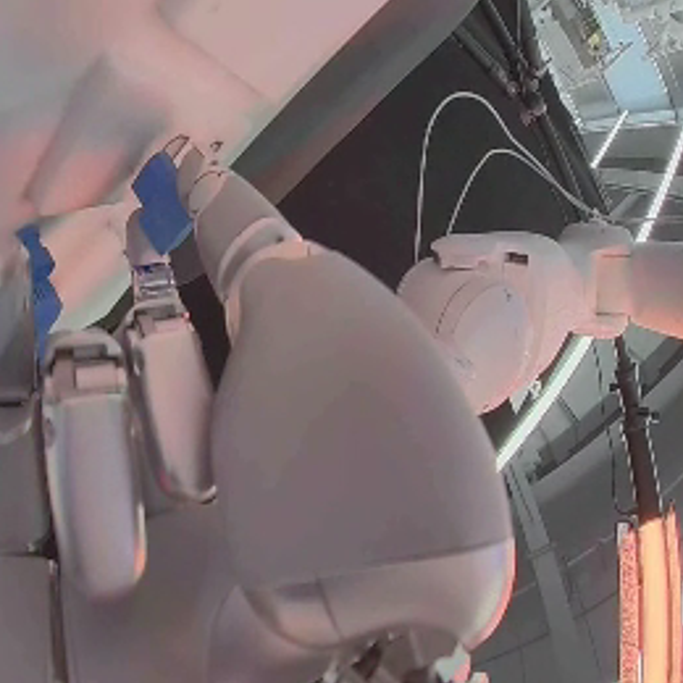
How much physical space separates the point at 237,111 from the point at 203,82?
0.149 feet

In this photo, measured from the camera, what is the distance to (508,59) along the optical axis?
58.4 centimetres

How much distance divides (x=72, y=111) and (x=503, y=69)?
726 mm

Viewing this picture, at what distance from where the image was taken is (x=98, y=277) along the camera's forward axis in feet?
0.65

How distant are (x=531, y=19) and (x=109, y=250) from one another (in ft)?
2.31

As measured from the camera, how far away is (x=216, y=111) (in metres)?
0.14

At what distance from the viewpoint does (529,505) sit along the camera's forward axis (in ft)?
8.44

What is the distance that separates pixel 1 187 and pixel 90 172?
0.110ft

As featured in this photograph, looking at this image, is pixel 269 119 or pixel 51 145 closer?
pixel 51 145

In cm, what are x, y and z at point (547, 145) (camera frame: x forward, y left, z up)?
(59.8, -41.1, 27.8)

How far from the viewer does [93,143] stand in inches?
3.37

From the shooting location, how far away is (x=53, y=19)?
45 mm

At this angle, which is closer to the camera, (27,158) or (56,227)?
(27,158)

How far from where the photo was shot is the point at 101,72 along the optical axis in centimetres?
6.9

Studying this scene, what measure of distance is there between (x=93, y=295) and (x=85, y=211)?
12.5 centimetres

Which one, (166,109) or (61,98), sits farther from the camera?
(166,109)

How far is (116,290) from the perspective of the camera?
0.26 metres

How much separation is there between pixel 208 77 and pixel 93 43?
0.202 ft

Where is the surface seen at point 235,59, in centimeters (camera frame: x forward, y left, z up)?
(11.0, 3.6, 8.4)

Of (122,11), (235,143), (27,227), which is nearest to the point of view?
(122,11)

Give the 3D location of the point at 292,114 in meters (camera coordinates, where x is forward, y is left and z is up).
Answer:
(0.253, 0.033, 0.142)

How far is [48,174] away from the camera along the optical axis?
3.08 inches

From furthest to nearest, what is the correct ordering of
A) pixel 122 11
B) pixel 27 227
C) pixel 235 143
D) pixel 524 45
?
pixel 524 45 → pixel 235 143 → pixel 27 227 → pixel 122 11
